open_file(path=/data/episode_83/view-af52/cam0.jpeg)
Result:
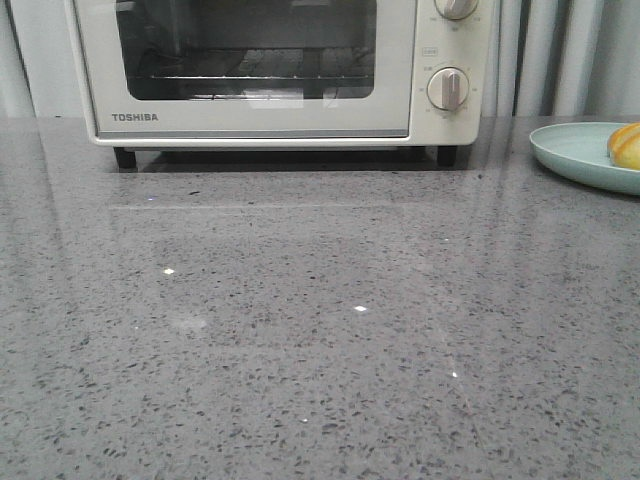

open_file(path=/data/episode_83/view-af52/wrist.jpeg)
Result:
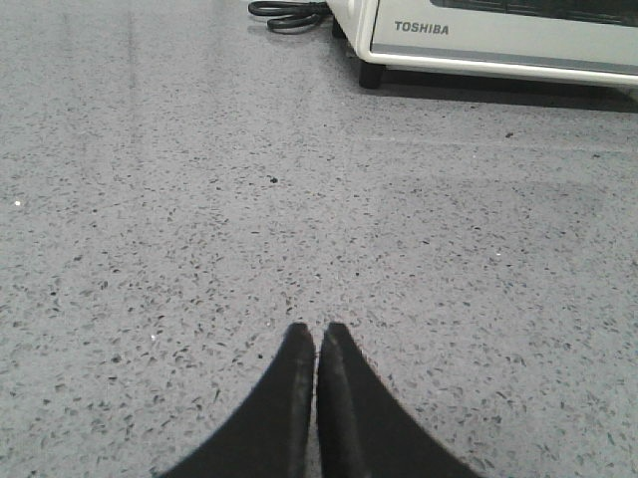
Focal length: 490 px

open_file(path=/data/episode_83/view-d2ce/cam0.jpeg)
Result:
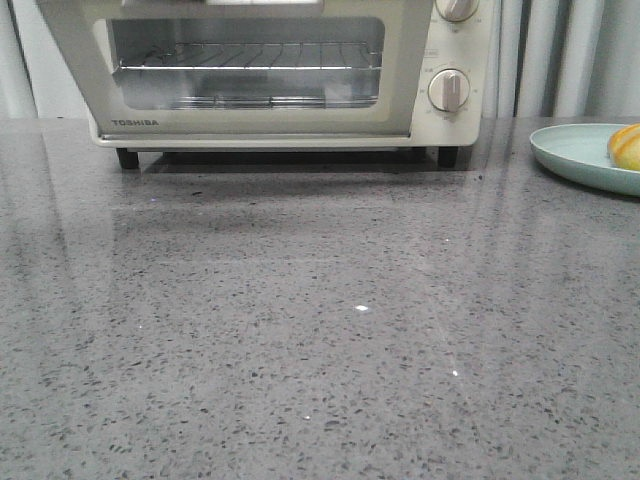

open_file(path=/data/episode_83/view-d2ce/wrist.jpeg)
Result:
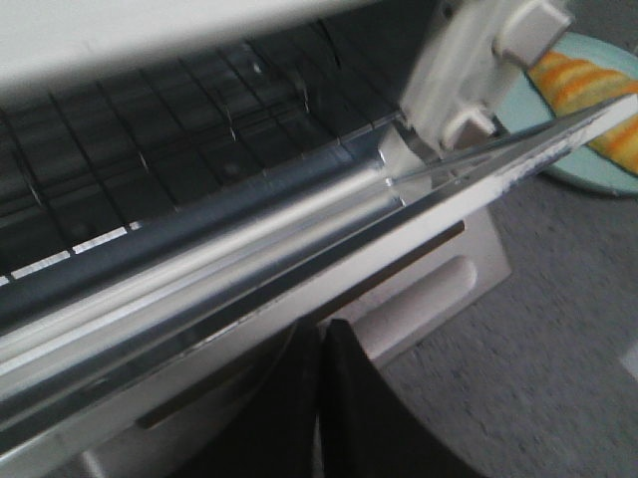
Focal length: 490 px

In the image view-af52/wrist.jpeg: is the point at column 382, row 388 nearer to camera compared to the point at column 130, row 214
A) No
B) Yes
B)
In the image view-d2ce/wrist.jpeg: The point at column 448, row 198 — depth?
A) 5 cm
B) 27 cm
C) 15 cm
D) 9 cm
C)
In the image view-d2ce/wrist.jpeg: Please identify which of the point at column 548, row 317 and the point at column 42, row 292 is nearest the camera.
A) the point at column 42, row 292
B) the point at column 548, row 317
A)
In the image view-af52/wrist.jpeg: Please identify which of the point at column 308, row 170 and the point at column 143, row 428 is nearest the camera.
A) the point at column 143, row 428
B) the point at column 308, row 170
A)
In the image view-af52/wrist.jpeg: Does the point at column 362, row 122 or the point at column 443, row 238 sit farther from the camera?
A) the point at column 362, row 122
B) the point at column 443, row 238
A)
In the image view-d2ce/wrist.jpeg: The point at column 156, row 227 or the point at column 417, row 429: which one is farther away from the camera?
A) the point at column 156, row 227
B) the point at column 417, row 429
A)
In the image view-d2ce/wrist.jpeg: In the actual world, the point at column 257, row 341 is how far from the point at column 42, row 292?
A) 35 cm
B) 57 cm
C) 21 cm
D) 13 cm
D)
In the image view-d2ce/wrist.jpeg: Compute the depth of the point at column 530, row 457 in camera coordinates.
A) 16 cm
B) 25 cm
B)
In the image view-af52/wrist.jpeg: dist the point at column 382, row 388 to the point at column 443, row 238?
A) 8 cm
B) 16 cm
B)
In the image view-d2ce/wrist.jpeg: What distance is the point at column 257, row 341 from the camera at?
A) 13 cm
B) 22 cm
A)
